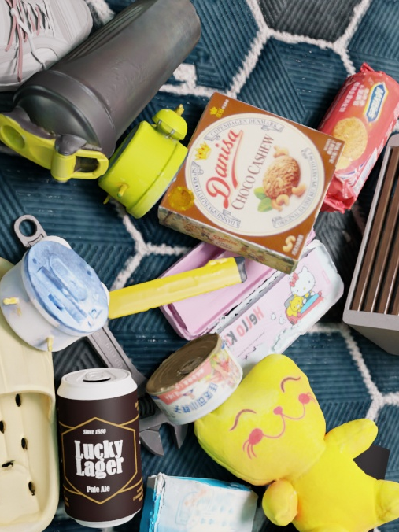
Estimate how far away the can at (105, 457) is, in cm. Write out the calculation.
Edge pixels: (94, 368), (104, 528)
True span ≈ 14.3 cm
Apparent span = √((104 − 94)² + (528 − 368)²) = 160 px
Focal length ≈ 720 px
Depth = focal length × true span ÷ apparent span = 720 × 14.3 ÷ 160 = 64.3 cm
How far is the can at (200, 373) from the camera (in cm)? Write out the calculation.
Edge pixels: (158, 408), (230, 353)
True span ≈ 8.4 cm
Apparent span = √((230 − 158)² + (408 − 353)²) = 91 px
Depth = focal length × true span ÷ apparent span = 720 × 8.4 ÷ 91 = 66.5 cm
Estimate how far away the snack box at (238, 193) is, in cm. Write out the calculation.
Edge pixels: (186, 156), (321, 208)
True span ≈ 14.4 cm
Apparent span = √((321 − 186)² + (208 − 156)²) = 145 px
Depth = focal length × true span ÷ apparent span = 720 × 14.4 ÷ 145 = 71.5 cm
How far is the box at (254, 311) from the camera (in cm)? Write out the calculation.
Edge pixels: (178, 333), (334, 265)
True span ≈ 18.0 cm
Apparent span = √((334 − 178)² + (333 − 265)²) = 170 px
Depth = focal length × true span ÷ apparent span = 720 × 18.0 ÷ 170 = 76.2 cm
